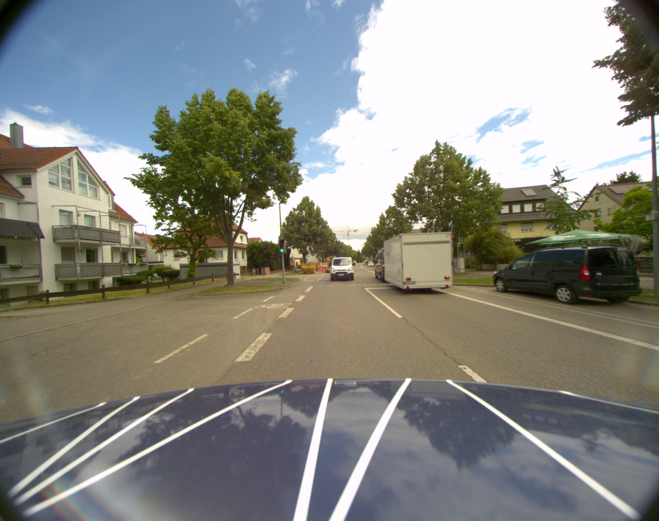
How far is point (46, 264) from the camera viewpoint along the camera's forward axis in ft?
52.0

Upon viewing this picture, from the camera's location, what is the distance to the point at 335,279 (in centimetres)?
2127

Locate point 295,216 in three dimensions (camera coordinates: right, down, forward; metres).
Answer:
(-6.71, -8.71, 43.38)

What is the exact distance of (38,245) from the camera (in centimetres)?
1561

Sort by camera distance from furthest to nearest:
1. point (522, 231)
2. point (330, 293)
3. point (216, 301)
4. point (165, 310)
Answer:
1. point (522, 231)
2. point (330, 293)
3. point (216, 301)
4. point (165, 310)

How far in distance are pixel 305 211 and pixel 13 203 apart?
31.4 m

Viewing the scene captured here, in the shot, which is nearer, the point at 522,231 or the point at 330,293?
the point at 330,293

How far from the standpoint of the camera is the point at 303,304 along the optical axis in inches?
371

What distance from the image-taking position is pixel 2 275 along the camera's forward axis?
44.6 ft

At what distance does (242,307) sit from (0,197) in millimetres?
19005

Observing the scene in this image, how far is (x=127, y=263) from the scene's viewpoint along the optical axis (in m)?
23.8

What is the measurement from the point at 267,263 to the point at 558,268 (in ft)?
98.0

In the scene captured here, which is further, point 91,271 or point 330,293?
point 91,271

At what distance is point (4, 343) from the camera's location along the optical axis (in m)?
5.44

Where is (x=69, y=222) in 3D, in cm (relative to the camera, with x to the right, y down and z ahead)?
(-2010, -315, 1780)

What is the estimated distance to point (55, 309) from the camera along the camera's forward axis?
1080 centimetres

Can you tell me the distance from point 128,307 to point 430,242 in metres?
13.0

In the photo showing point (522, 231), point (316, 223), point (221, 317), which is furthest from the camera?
point (316, 223)

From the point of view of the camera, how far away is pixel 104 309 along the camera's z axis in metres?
9.24

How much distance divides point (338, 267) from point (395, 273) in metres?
8.93

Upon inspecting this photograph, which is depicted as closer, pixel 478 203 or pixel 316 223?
pixel 478 203

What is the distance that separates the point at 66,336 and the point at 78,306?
282 inches

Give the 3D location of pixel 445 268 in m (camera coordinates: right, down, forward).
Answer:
(4.73, 0.23, 9.58)
